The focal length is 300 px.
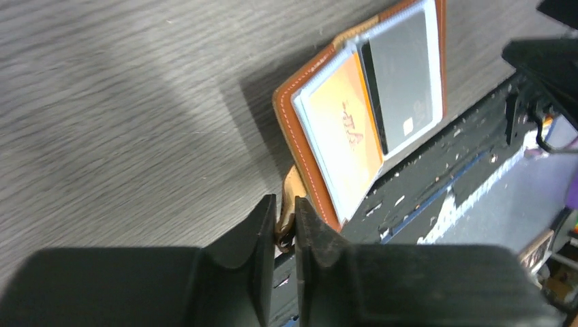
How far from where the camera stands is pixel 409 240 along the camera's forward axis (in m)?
0.30

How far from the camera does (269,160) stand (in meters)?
0.17

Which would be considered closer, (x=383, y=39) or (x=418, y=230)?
(x=383, y=39)

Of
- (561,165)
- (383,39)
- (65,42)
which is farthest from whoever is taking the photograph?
(561,165)

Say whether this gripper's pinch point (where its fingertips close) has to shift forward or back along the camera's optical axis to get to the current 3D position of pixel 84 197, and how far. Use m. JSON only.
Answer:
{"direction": "back", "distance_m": 0.022}

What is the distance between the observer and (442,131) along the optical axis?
27.4cm

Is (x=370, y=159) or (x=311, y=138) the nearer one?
(x=311, y=138)

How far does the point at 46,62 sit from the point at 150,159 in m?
0.05

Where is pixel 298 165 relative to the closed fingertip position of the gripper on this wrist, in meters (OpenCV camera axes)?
(0.008, -0.018, 0.005)

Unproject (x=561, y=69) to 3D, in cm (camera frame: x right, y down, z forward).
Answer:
(15.8, -5.5, 16.9)

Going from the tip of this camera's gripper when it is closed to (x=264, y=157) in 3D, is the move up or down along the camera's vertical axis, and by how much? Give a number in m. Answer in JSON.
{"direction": "up", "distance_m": 0.023}

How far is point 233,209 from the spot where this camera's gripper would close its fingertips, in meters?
0.04

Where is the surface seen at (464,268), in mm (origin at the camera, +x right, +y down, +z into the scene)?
(19, 12, 32)

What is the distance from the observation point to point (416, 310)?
0.03 metres

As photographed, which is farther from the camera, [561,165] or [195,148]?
[561,165]

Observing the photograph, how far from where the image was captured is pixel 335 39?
16.4cm

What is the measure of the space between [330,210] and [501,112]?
269mm

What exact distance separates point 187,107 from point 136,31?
0.121 feet

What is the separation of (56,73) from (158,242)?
8.9 cm

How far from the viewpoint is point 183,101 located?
0.451ft

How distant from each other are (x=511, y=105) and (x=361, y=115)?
247 millimetres

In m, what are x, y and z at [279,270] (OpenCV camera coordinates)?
(-0.007, 0.076, 0.211)

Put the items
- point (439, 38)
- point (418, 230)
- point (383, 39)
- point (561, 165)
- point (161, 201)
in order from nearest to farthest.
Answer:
point (161, 201)
point (383, 39)
point (439, 38)
point (418, 230)
point (561, 165)

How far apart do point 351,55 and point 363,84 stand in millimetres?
21

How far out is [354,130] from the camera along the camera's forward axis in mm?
177

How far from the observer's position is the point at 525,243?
552 millimetres

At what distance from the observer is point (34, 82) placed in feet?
0.35
